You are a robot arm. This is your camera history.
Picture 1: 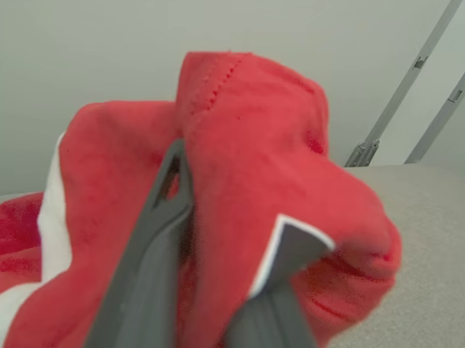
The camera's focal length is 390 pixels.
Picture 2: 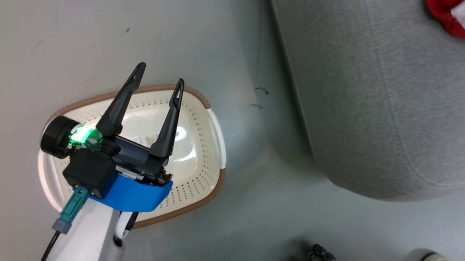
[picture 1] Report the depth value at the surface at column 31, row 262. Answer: About 150 millimeters
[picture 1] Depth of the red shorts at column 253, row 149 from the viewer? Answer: About 79 millimeters
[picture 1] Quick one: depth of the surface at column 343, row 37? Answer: About 810 millimeters
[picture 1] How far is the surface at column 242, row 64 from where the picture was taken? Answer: About 93 millimeters
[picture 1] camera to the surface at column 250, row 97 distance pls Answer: About 86 millimeters
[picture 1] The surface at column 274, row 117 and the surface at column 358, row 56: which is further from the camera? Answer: The surface at column 358, row 56
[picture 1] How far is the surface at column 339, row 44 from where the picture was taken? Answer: About 821 millimeters
